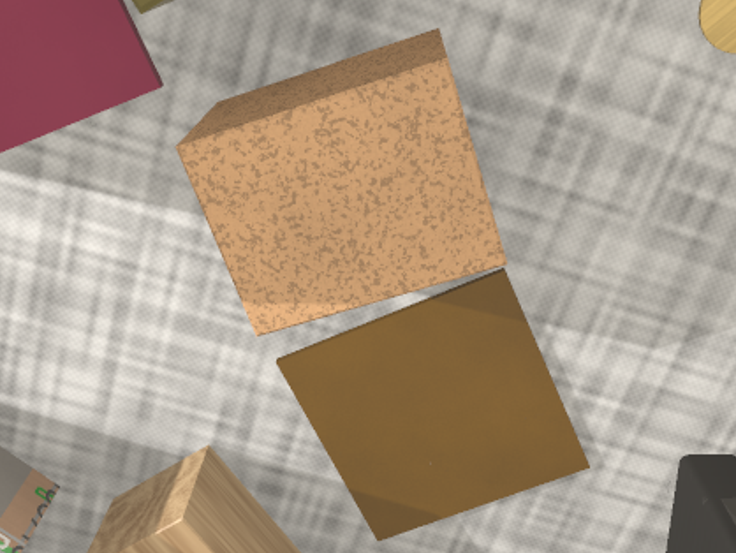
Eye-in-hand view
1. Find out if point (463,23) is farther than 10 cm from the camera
yes
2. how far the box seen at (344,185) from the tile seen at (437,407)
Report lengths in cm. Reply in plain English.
It comes to 10.6 cm.
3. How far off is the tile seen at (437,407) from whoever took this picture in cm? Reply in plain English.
It's 28.4 cm away.
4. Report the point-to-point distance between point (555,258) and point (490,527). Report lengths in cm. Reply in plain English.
About 10.4 cm apart.
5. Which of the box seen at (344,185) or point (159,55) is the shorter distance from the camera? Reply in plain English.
The box seen at (344,185) is nearer.
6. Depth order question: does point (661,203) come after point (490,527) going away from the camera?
no
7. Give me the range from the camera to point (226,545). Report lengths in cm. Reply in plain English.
27.3 cm or so.
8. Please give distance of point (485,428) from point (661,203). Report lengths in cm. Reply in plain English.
~9.2 cm
